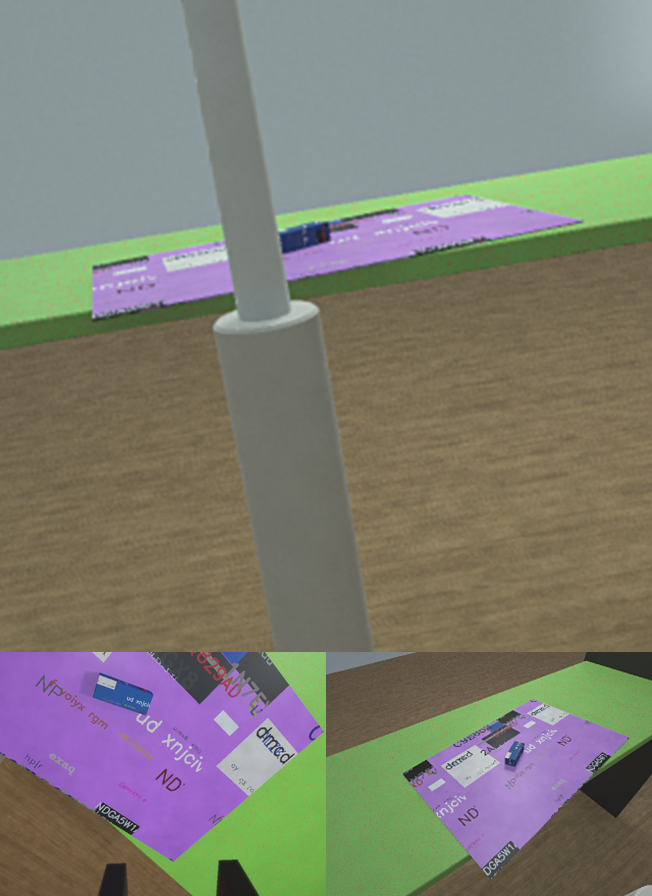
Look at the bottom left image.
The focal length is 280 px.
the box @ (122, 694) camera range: 36.7cm
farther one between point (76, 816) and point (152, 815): Point (76, 816)
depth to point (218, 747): 45.9cm
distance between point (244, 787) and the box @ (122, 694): 27.7cm
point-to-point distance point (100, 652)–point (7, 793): 119.6cm
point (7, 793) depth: 131.6cm
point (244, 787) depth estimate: 50.6cm
